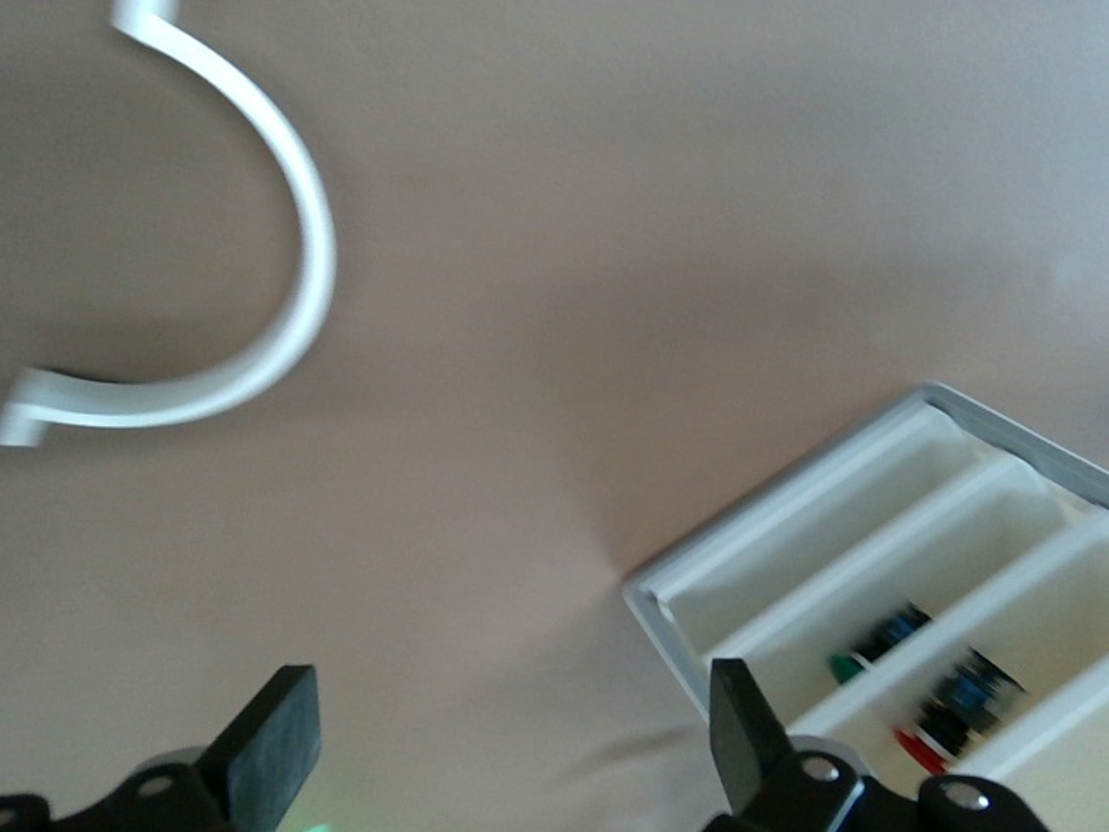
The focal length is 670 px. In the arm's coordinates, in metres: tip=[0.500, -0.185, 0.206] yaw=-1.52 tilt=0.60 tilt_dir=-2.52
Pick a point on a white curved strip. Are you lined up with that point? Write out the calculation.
White curved strip: pixel (44, 397)
Going straight down, the gripper lands at: (388, 333)
Error right in the image ≈ -0.142 m
Error up in the image ≈ 0.005 m, after correcting for the viewing angle (in raw pixels, the point is below the landing spot)
Image right, in the arm's axes = (cos(yaw), sin(yaw)) = (cos(-1.52), sin(-1.52)) = (0.051, -0.999)
Image up, in the arm's axes = (-sin(yaw), cos(yaw)) = (0.999, 0.051)
Move = error right · image right + error up · image up = -0.142 · (0.051, -0.999) + 0.005 · (0.999, 0.051) = (-0.002, 0.142) m
New position = tip + move = (0.500, -0.185) + (-0.002, 0.142) = (0.498, -0.043) m
Length of the move = √((-0.002)² + 0.142²) = 0.142 m
Lined up (within 0.02 m)? 0.142 ≥ 0.02, so no
